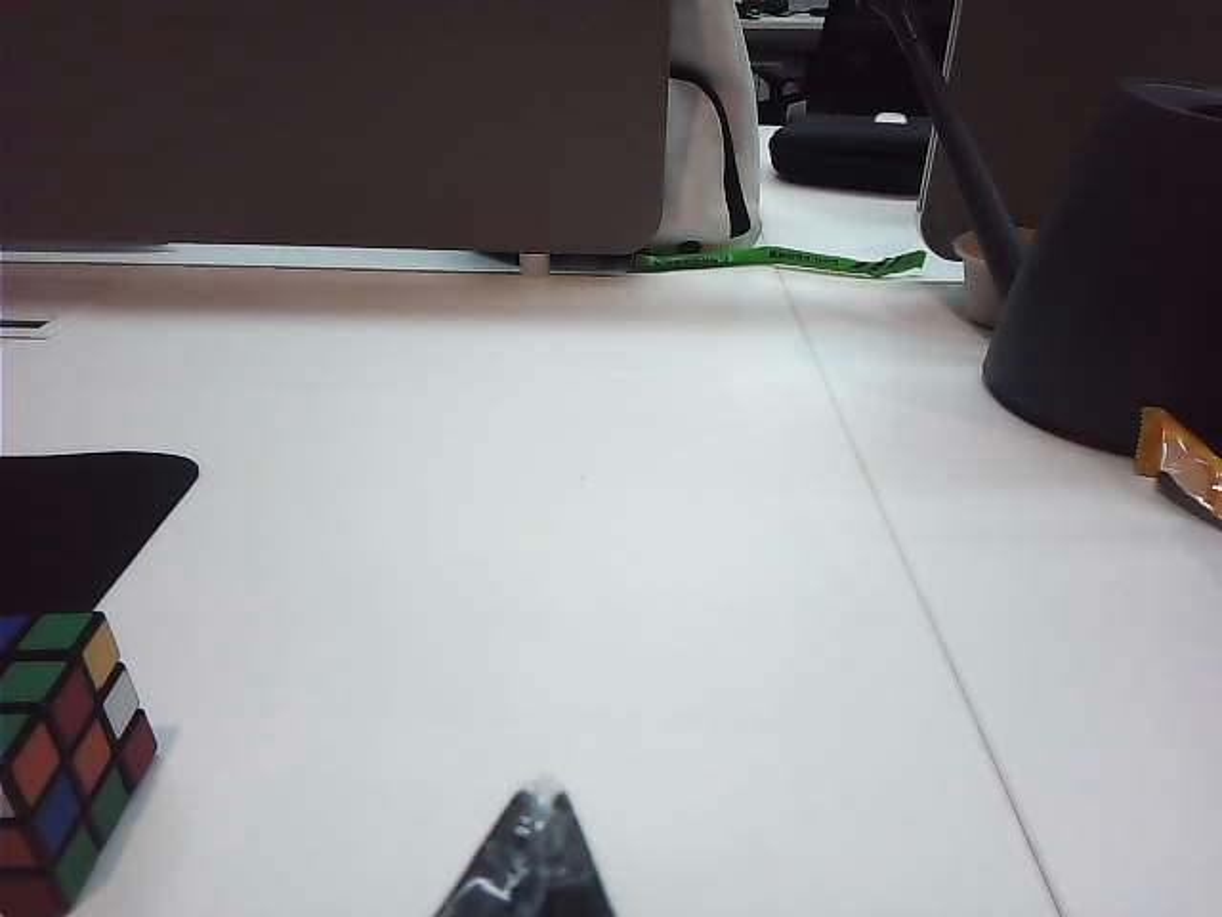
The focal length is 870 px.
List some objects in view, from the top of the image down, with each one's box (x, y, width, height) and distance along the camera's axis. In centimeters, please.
white bag: [649, 0, 111, 250]; 70.1 cm
dark gray divider panel: [0, 0, 668, 254]; 63.6 cm
dark gray divider panel: [920, 0, 302, 258]; 61.1 cm
black case: [769, 113, 163, 84]; 95.7 cm
beige cup: [951, 227, 84, 102]; 61.5 cm
green lanyard: [630, 246, 296, 31]; 73.1 cm
orange snack wrapper: [1134, 407, 88, 116]; 42.2 cm
black mouse pad: [0, 453, 199, 162]; 38.7 cm
rubik's cube: [0, 613, 157, 304]; 24.1 cm

